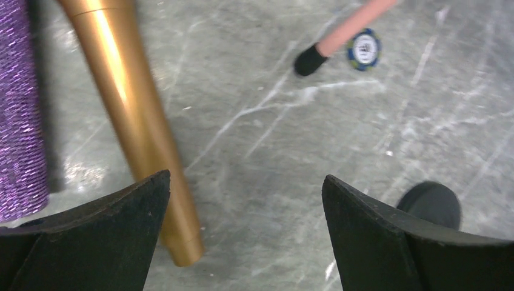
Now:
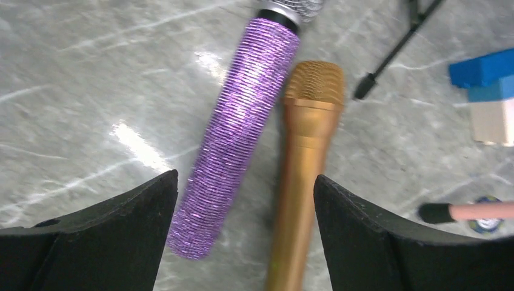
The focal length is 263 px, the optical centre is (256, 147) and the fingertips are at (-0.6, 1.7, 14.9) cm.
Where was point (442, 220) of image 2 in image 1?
[317, 64]
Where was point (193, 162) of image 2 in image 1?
out of view
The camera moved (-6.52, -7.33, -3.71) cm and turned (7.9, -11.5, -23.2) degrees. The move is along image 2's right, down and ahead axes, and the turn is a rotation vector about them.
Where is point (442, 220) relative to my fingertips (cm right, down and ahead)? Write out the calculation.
Same point in image 1: (317, 64)
Lens distortion: small
With the camera's turn undone = (317, 64) rotated by (-7.9, 11.5, 23.2) degrees = (395, 139)
Shift in y = 139 - 220 = -81 px
Pixels from centre = 139 - 147 = -8 px
Depth = (focal length * move down - pixels from centre * move ahead) / shift = (263 * (-7.33) - (-8) * (-3.71)) / (-81) = (-1927.79 - 29.68) / (-81) = -1957.47 / (-81) = 24.2 cm
Right of the camera: about 17.4 cm
Down from the camera: about 6.8 cm
From the fingertips = (right, down, depth) - fingertips = (17.4, 6.8, 24.2) - (-0.6, 1.7, 14.9) = (18.0, 5.1, 9.3) cm
Between the fingers? no
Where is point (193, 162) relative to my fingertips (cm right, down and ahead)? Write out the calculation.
Same point in image 1: out of view, so can't triangulate
Depth: about 22.2 cm
Right of the camera = (x - centre x) * depth / focal length = (193 - 256) * 22.2 / 263 = -5.3 cm
Down from the camera = (y - centre y) * depth / focal length = (162 - 147) * 22.2 / 263 = 1.3 cm
From the fingertips = (right, down, depth) - fingertips = (-5.3, 1.3, 22.2) - (-0.6, 1.7, 14.9) = (-4.7, -0.4, 7.3) cm
Between the fingers? no
